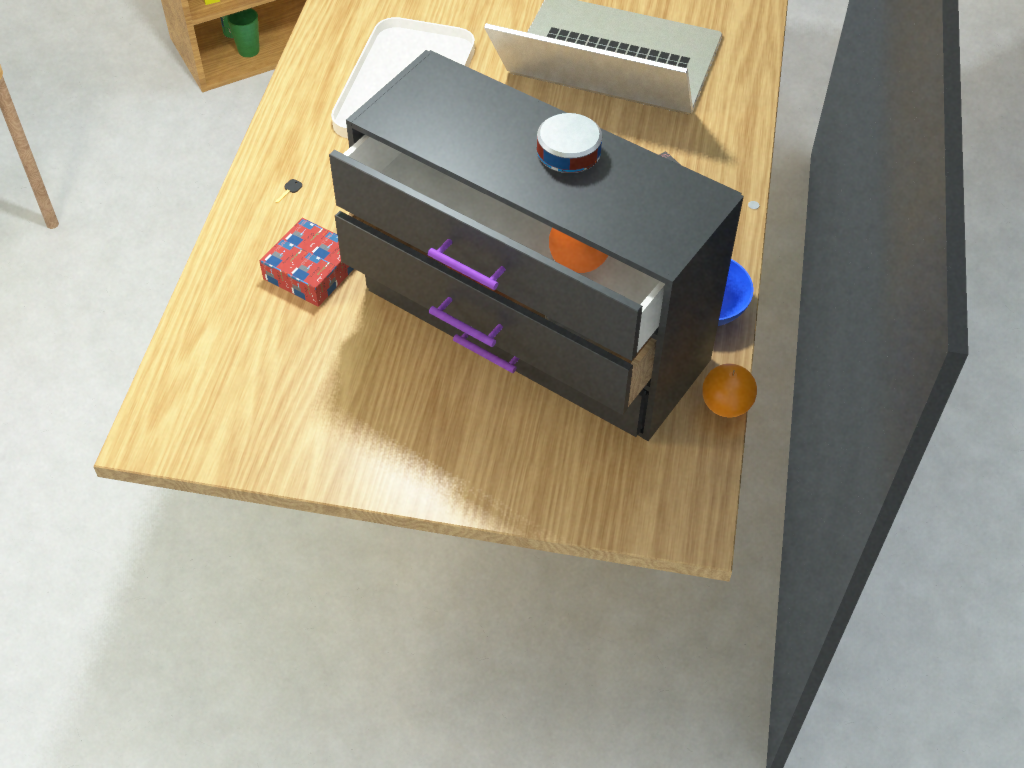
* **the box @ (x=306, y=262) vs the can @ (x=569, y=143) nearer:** the can
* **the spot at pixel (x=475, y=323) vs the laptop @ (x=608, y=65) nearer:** the spot at pixel (x=475, y=323)
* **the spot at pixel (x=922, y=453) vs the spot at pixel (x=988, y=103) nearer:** the spot at pixel (x=922, y=453)
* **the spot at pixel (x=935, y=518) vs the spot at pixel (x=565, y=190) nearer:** the spot at pixel (x=565, y=190)
